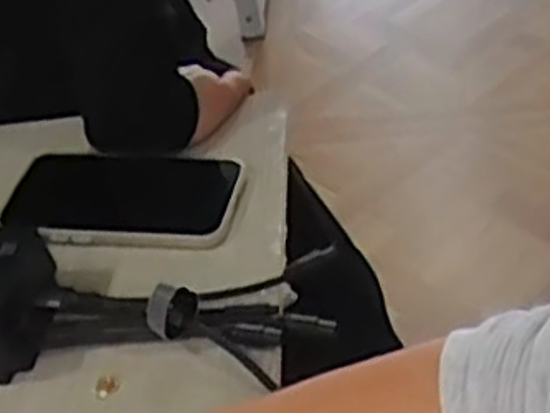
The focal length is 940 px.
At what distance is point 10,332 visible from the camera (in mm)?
495

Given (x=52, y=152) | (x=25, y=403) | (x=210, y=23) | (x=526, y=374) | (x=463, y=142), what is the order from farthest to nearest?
(x=210, y=23)
(x=463, y=142)
(x=52, y=152)
(x=25, y=403)
(x=526, y=374)

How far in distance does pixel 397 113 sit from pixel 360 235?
33.8cm

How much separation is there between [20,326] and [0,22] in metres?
0.22

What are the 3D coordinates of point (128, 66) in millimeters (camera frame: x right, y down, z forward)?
(-96, -91, 621)

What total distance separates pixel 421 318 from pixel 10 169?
94.2 cm

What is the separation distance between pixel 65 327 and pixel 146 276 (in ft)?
0.18

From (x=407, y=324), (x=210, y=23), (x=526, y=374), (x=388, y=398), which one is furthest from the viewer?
(x=210, y=23)

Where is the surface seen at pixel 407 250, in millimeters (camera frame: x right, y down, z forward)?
(220, 73, 1560)

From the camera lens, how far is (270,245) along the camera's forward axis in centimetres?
54.7

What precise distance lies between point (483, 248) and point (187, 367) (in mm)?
1133

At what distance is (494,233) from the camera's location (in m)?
1.56

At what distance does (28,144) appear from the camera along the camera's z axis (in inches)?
25.29

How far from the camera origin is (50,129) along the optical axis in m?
0.64

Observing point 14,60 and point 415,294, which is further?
point 415,294

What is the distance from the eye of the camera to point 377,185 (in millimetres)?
1662

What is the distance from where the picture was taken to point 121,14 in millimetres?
606

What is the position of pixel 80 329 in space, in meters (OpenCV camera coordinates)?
(-0.106, 0.067, 0.521)

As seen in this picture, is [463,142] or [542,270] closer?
[542,270]

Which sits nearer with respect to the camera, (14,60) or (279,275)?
(279,275)

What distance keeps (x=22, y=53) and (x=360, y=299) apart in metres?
0.40

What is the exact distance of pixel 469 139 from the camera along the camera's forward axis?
69.00 inches

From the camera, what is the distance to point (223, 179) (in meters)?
0.58
